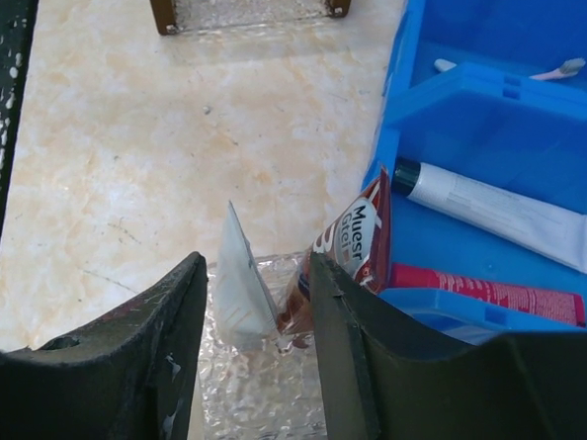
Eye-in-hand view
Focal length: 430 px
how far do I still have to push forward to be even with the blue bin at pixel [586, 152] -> 0.129 m
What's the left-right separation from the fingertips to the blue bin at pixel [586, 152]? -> right by 0.216 m
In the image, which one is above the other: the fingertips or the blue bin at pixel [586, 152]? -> the blue bin at pixel [586, 152]
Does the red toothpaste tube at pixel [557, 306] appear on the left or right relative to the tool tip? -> right
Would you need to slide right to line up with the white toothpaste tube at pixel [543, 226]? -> yes
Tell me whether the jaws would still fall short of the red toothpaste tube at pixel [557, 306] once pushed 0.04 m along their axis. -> yes
